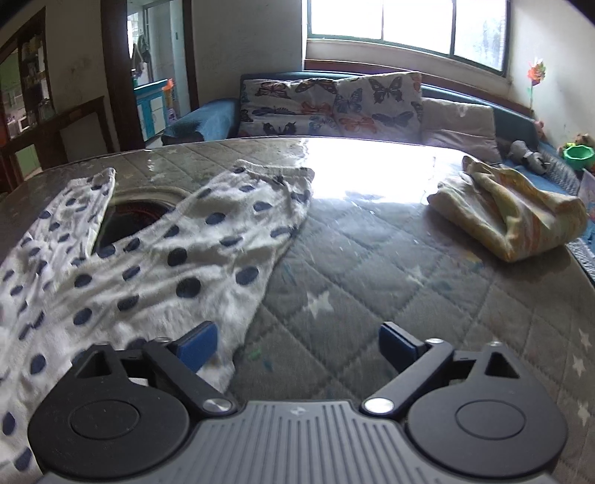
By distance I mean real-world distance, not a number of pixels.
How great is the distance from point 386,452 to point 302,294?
166 millimetres

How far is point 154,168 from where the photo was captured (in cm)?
39.6

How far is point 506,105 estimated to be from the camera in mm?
1577

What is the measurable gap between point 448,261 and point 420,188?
0.476 ft

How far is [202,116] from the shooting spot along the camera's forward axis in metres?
1.185

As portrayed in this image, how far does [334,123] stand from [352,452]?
1.681m

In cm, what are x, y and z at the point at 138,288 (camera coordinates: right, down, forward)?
(-13.8, 2.4, 20.7)

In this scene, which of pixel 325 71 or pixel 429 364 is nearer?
pixel 429 364

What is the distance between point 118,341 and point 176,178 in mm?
267

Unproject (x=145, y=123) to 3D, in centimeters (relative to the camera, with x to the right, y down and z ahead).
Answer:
(-173.7, -154.3, 249.1)

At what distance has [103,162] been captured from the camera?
1.488 ft

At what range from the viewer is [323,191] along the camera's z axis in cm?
32.1

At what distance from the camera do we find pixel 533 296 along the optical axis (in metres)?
0.194

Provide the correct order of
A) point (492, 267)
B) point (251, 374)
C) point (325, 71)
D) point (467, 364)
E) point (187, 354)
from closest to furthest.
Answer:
point (467, 364), point (187, 354), point (251, 374), point (492, 267), point (325, 71)

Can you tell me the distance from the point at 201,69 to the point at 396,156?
6.099 feet

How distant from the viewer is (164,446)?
0.040 meters

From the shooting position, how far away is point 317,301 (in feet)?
0.664

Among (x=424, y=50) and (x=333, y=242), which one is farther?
(x=424, y=50)

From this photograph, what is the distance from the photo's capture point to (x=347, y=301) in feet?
0.662

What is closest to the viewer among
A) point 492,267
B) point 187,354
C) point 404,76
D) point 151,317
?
point 187,354

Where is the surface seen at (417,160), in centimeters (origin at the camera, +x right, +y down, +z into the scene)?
(19.9, -16.8, 41.4)

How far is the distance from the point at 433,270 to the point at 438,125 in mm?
1688

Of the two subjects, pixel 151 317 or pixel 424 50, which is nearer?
pixel 151 317
